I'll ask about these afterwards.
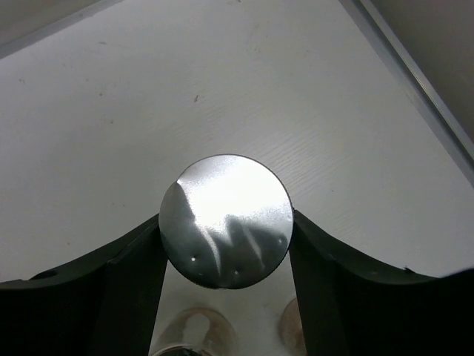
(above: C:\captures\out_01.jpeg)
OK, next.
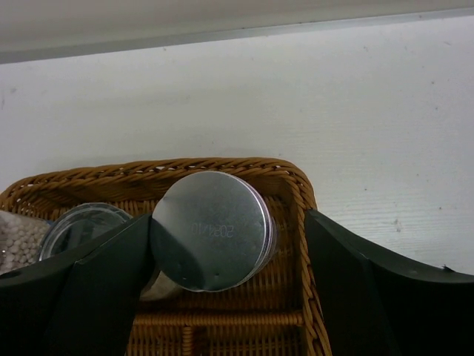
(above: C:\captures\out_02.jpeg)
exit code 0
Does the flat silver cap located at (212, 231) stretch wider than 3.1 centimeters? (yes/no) yes
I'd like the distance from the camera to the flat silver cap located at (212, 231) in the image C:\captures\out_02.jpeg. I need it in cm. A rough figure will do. 13
